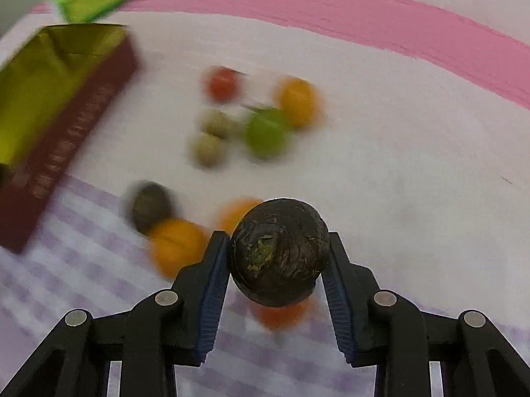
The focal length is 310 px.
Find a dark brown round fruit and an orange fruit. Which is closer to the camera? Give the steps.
Dark brown round fruit: pixel (279, 244), depth ≈ 10.1 cm
Orange fruit: pixel (176, 239), depth ≈ 16.7 cm
Comparison: 10.1 < 16.7
Closer: dark brown round fruit
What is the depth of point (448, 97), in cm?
26.4
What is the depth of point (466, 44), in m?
0.316
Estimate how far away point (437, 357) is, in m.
0.063
